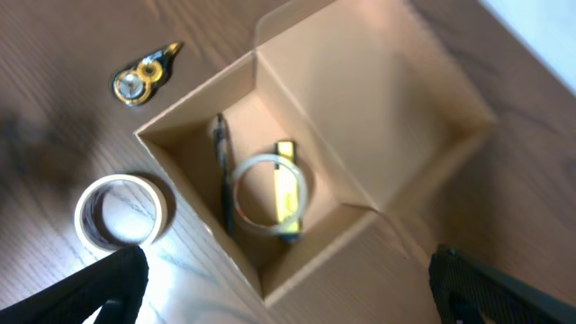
1. How far away along the pointing direction is the yellow highlighter located at (284, 179) from the gripper fingertips, in centimeters? A rough figure will do. Leave out the unit.
24
2. Left of the end effector or right of it, where's the white tape roll located at (99, 244)?
left
